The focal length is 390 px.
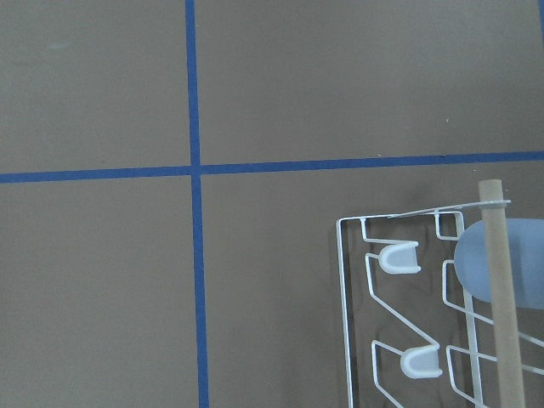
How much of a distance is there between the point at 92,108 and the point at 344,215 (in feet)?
0.97

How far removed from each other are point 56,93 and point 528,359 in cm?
57.9

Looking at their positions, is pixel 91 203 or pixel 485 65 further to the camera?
pixel 485 65

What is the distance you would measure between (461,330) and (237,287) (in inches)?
9.44

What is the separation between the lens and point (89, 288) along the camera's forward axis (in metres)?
0.41

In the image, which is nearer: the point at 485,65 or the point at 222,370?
the point at 222,370

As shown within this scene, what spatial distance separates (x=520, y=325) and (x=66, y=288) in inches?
18.82

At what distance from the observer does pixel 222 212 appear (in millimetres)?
420

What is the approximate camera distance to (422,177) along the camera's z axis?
43.0 centimetres

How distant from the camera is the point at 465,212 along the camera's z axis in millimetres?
428

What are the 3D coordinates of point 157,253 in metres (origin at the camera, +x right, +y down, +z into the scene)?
(-0.120, 0.050, 0.414)

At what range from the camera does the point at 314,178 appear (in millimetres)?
426

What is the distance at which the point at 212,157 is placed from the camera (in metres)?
0.42

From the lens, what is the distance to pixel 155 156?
1.388ft

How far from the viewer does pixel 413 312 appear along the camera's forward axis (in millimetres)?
415

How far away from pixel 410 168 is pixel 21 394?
468 mm

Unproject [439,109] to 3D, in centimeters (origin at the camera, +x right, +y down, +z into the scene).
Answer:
(18.5, -10.7, 43.8)

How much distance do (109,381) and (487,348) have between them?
0.39 meters

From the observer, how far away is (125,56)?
17.02 inches

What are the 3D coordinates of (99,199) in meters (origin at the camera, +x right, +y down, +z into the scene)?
(-0.183, -0.007, 0.417)
